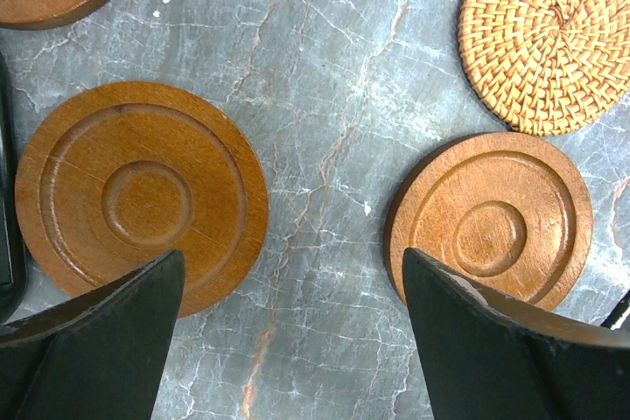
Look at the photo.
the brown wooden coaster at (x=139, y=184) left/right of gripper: Left.
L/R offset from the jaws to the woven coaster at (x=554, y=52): 12.6 cm right.
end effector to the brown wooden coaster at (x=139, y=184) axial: 3.9 cm.
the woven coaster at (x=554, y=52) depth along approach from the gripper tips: 9.1 cm.
